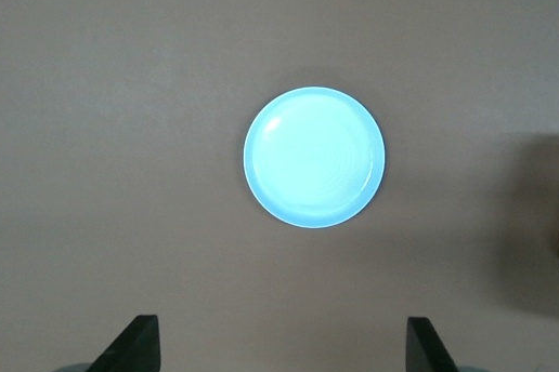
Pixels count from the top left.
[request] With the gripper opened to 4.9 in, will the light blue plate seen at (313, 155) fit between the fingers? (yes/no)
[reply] No.
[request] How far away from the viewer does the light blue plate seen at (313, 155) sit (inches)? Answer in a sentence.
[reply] From where the picture was taken, the light blue plate seen at (313, 155) is about 22.2 in away.
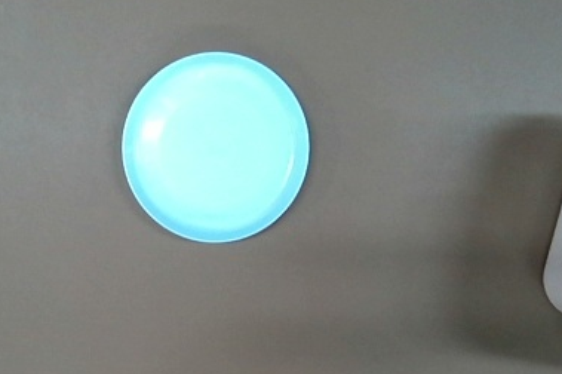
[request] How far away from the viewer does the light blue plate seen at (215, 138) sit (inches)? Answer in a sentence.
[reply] From where the picture was taken, the light blue plate seen at (215, 138) is about 22.8 in away.
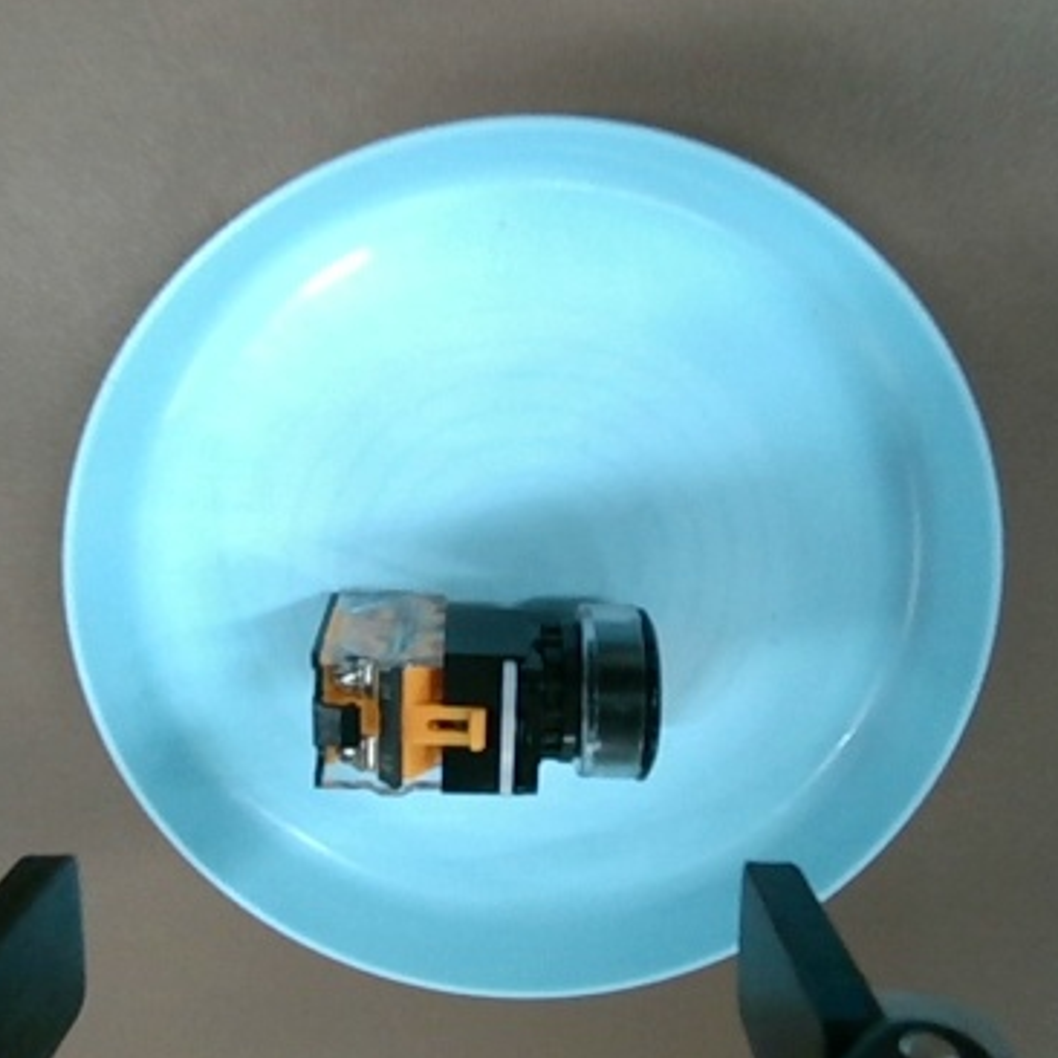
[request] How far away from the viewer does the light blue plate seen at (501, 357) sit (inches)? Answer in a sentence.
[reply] From where the picture was taken, the light blue plate seen at (501, 357) is about 8.6 in away.
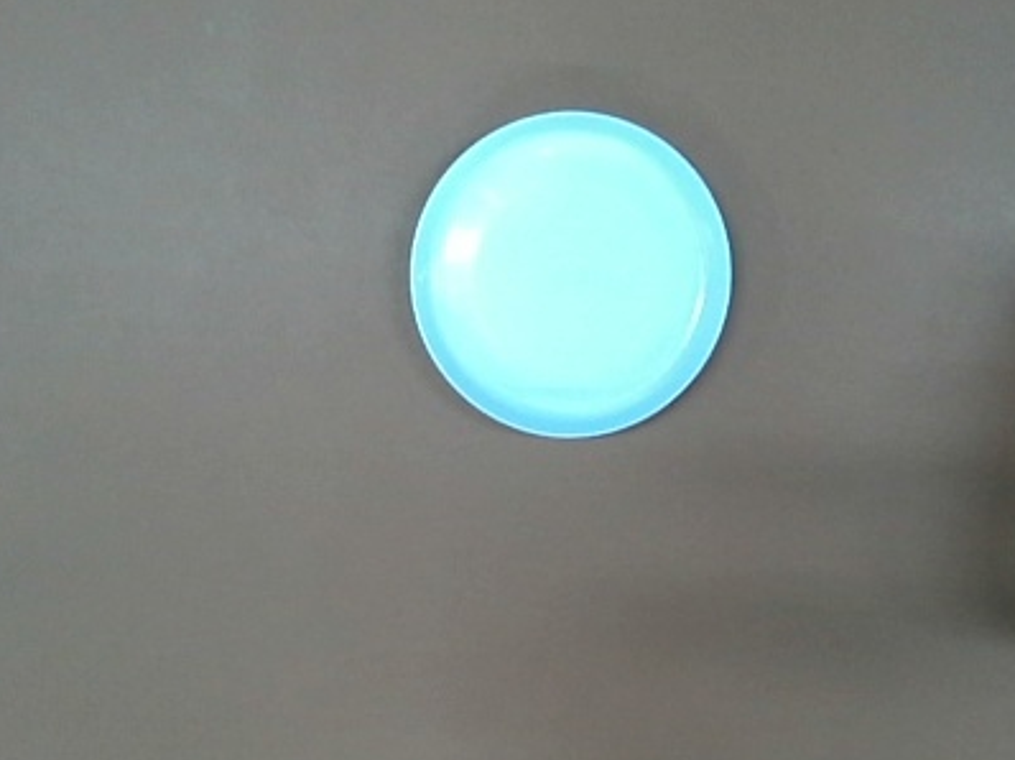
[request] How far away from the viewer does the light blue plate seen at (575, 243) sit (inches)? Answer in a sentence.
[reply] From where the picture was taken, the light blue plate seen at (575, 243) is about 22.8 in away.
